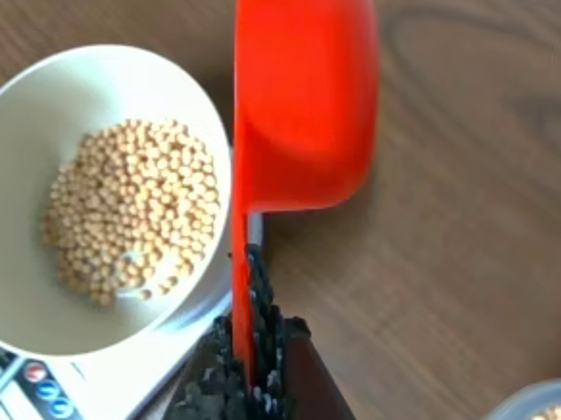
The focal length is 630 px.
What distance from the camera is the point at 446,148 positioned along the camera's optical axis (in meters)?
0.386

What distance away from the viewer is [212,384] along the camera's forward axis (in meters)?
0.082

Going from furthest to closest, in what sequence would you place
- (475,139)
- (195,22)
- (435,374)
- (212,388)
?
1. (195,22)
2. (475,139)
3. (435,374)
4. (212,388)

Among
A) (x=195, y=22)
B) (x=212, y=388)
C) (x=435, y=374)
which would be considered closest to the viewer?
(x=212, y=388)

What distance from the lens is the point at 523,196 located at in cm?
37.0

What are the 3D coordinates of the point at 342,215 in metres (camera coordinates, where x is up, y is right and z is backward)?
(-0.003, 0.038, -0.388)

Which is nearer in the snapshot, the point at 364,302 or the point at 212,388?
the point at 212,388

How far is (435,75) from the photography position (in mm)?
398

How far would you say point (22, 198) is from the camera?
0.369 meters

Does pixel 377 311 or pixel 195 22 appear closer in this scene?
pixel 377 311

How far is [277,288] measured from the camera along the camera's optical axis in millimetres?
386

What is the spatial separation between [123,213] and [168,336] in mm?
77

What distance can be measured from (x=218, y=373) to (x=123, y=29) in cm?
41.6

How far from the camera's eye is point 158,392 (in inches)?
15.16

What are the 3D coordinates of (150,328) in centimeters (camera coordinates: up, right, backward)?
(-5.4, -6.0, -28.7)

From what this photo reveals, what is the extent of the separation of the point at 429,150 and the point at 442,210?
0.125ft

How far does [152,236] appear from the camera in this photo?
361mm

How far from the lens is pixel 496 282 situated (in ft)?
1.189

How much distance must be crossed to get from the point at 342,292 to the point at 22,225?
19.6cm

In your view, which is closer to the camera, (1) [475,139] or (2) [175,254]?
(2) [175,254]

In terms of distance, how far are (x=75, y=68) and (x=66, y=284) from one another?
12.8cm

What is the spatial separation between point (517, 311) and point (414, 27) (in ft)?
0.615

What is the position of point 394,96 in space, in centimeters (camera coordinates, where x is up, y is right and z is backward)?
(7.3, 7.2, -40.0)
